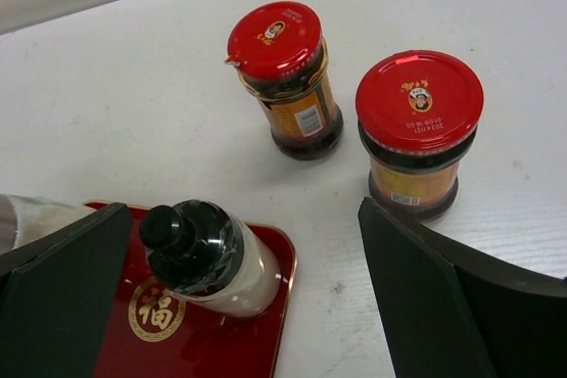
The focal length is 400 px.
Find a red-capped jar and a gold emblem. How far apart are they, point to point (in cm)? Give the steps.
Red-capped jar: pixel (420, 98), depth: about 21.6 cm
Gold emblem: pixel (156, 313), depth: about 34.6 cm
Gap across the image: about 24.1 cm
Depth gap = 34.6 - 21.6 = 13.0 cm
Straight-line distance = sqrt(gap across the image^2 + depth gap^2) = sqrt(24.1^2 + 13.0^2) = 27.4 cm
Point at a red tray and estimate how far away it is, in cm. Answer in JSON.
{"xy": [192, 352], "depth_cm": 32.1}
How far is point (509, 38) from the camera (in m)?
0.368
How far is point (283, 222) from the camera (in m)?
0.351
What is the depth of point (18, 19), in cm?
66.3
